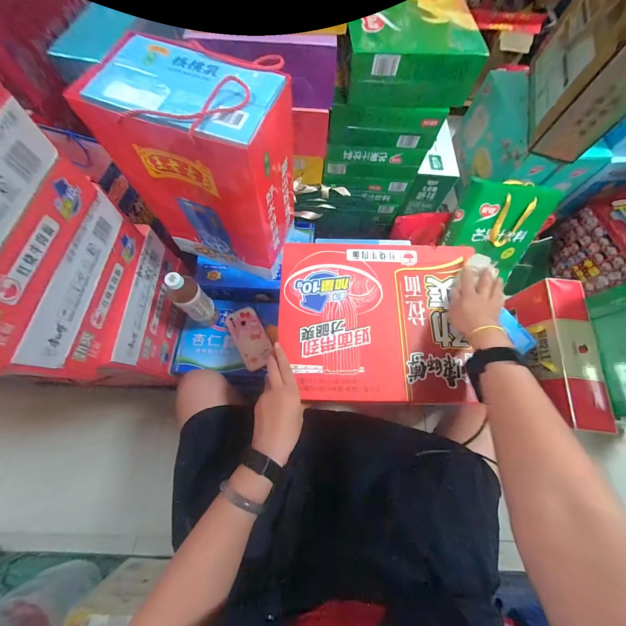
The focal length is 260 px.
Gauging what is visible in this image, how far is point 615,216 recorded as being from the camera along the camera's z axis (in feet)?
2.831

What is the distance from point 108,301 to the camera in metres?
0.475

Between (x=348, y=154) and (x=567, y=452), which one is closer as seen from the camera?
(x=567, y=452)

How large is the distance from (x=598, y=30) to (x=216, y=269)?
109.3 centimetres

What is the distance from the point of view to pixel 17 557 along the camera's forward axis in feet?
2.515

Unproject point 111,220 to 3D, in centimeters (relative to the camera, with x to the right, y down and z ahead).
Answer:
(-35.9, -16.5, 47.1)

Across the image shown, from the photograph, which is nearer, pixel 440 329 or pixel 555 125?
pixel 440 329

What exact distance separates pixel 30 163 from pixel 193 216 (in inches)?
9.73

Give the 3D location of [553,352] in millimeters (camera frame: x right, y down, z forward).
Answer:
(704, 115, 772)

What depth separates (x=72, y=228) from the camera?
39.2 centimetres

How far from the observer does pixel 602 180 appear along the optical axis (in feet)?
2.714

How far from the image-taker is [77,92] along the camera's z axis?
1.186ft

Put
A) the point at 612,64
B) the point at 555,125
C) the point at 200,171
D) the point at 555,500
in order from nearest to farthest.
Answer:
the point at 555,500
the point at 200,171
the point at 612,64
the point at 555,125

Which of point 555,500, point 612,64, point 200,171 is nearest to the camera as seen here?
point 555,500

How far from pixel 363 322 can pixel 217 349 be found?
40.9 centimetres

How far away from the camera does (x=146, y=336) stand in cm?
57.0

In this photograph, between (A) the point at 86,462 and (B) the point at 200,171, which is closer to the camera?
(B) the point at 200,171

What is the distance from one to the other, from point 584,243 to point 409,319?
3.118ft

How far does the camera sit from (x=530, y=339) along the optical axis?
0.755 m

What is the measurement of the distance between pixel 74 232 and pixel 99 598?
812 millimetres

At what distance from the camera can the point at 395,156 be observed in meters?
0.693

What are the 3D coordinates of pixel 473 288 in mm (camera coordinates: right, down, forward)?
(291, -45, 479)

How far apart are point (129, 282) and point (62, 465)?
1.058 m
